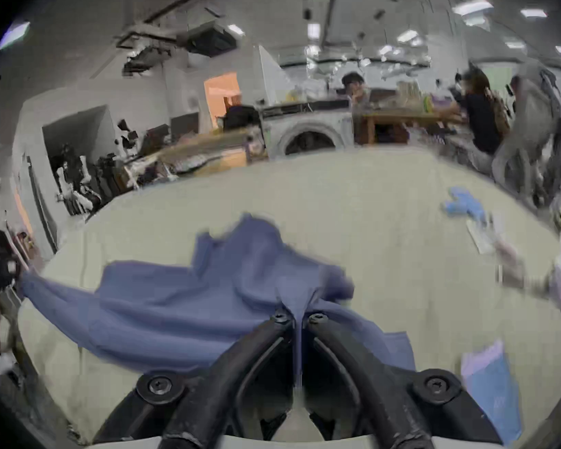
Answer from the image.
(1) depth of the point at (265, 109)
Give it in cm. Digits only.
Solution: 110.7
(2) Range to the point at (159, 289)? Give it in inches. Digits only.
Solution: 10.6
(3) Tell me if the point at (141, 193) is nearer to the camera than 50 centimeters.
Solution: No.
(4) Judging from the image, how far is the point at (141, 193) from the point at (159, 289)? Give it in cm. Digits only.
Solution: 90.3
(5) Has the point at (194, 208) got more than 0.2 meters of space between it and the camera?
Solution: Yes.
